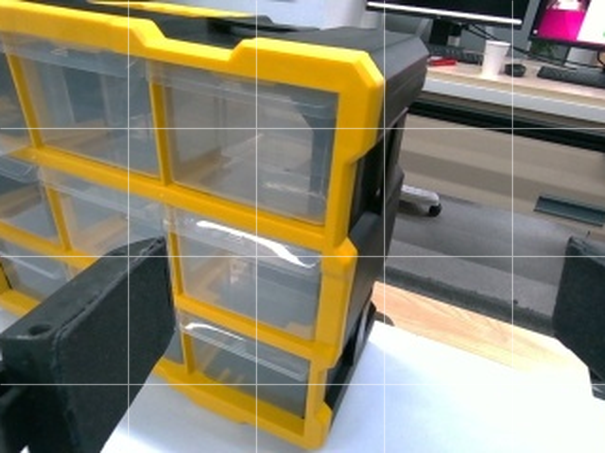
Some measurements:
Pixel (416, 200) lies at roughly one hundred eighty-nine centimetres from the camera.
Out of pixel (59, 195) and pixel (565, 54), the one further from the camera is pixel (565, 54).
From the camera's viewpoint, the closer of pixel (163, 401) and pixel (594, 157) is pixel (163, 401).
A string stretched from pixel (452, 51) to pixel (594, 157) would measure sixty-four centimetres.
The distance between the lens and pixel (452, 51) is one hundred forty-nine centimetres.
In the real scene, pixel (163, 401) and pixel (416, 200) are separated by one hundred sixty-seven centimetres, point to point.
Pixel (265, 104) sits twenty-one centimetres from the camera.
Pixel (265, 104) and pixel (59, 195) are twenty-two centimetres apart.
